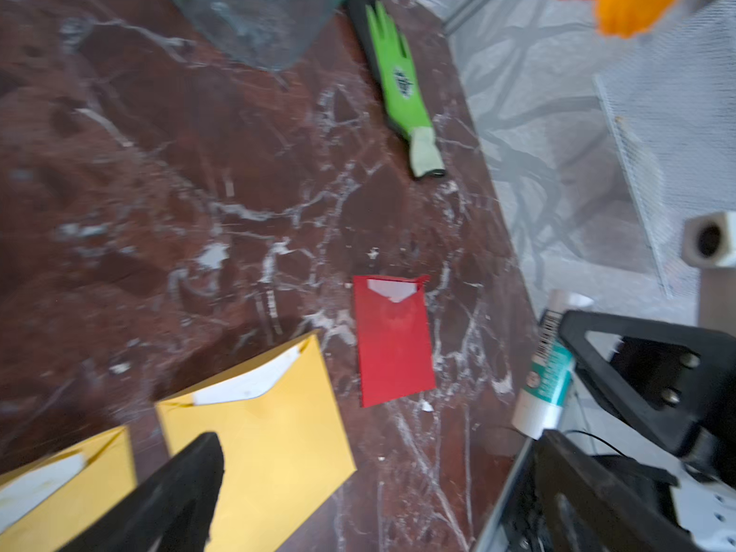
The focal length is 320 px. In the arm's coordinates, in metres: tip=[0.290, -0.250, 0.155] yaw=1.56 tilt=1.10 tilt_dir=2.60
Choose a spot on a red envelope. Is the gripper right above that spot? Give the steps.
Red envelope: at (393, 343)
Going straight down, the gripper lands at: (207, 431)
Error right in the picture ≈ 0.160 m
Error up in the picture ≈ 0.068 m
Picture right, in the arm's axes = (cos(yaw), sin(yaw)) = (cos(1.56), sin(1.56)) = (0.011, 1.000)
Picture up, in the arm's axes = (-sin(yaw), cos(yaw)) = (-1.000, 0.011)
Move = error right × picture right + error up × picture up = 0.160 × (0.011, 1.000) + 0.068 × (-1.000, 0.011) = (-0.066, 0.161) m
Goal = tip + move = (0.290, -0.250) + (-0.066, 0.161) = (0.224, -0.089) m
Length of the move = √((-0.066)² + 0.161²) = 0.174 m
Lined up (within 0.02 m)? 0.174 ≥ 0.02, so no
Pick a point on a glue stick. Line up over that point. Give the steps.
Glue stick: at (545, 373)
Going straight down, the gripper lands at: (207, 431)
Error right in the picture ≈ 0.142 m
Error up in the picture ≈ 0.029 m
Picture right, in the arm's axes = (cos(yaw), sin(yaw)) = (cos(1.56), sin(1.56)) = (0.011, 1.000)
Picture up, in the arm's axes = (-sin(yaw), cos(yaw)) = (-1.000, 0.011)
Move = error right × picture right + error up × picture up = 0.142 × (0.011, 1.000) + 0.029 × (-1.000, 0.011) = (-0.027, 0.142) m
Goal = tip + move = (0.290, -0.250) + (-0.027, 0.142) = (0.263, -0.108) m
Length of the move = √((-0.027)² + 0.142²) = 0.145 m
Lined up before moving (within 0.02 m)? 0.145 ≥ 0.02, so no
